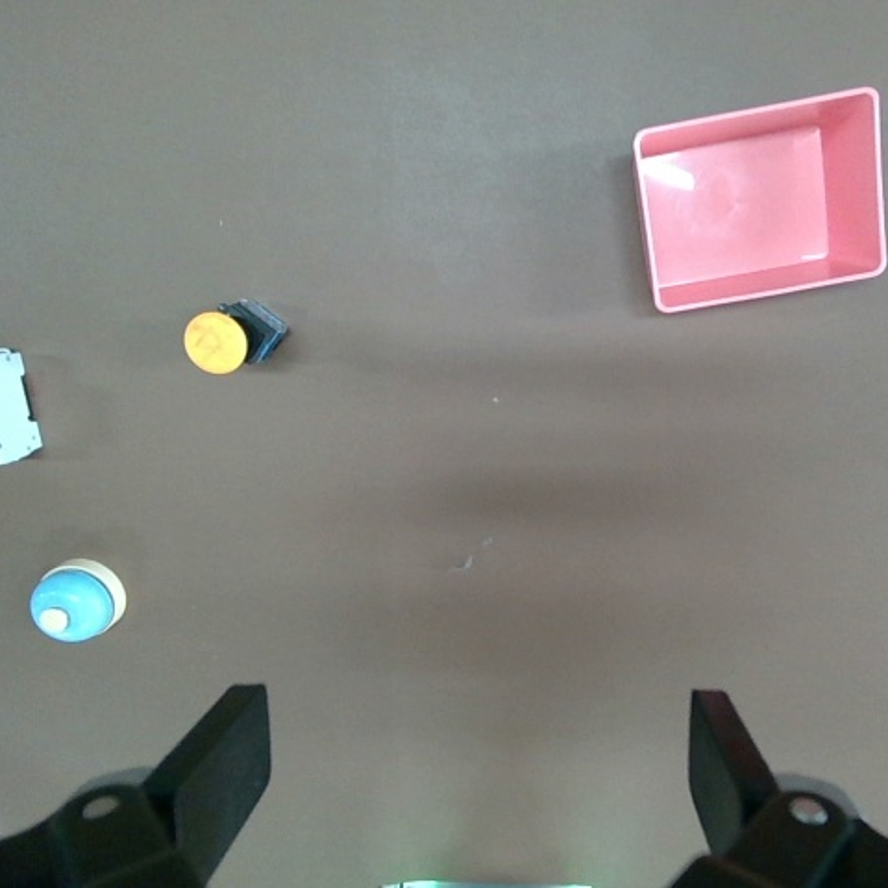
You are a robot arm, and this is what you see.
> Not the length, the width: how wide is the pink box at pixel (770, 289)?
1: 15.1 centimeters 2: 7.2 centimeters
1
> Report the depth value at the pink box at pixel (770, 289).
1: 23.0 centimeters 2: 89.6 centimeters 3: 45.4 centimeters 4: 11.7 centimeters
3
